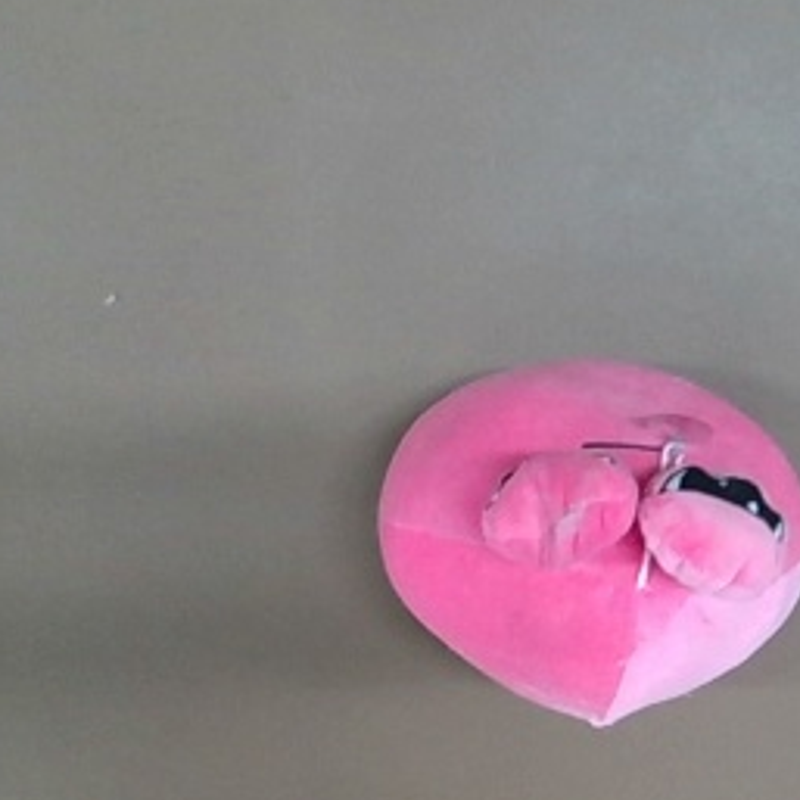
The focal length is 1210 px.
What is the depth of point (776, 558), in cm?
44.8
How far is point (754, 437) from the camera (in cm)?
52.6
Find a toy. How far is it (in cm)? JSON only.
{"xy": [596, 527], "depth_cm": 43.4}
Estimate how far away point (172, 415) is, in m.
0.595
